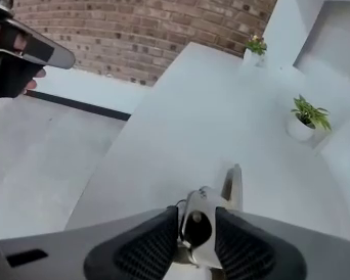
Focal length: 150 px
[INFO] distance from camera to point 79,67: 1.088m
[INFO] range delta point 317,62 minus the clip at 203,202: 0.405m
[INFO] point 309,97 depth value: 0.549m
[INFO] point 74,210 depth: 0.123m
[INFO] point 225,264 distance to camera: 0.083m
[INFO] point 125,189 distance from viewpoint: 0.148m
[INFO] point 82,138 distance from viewpoint: 1.108m
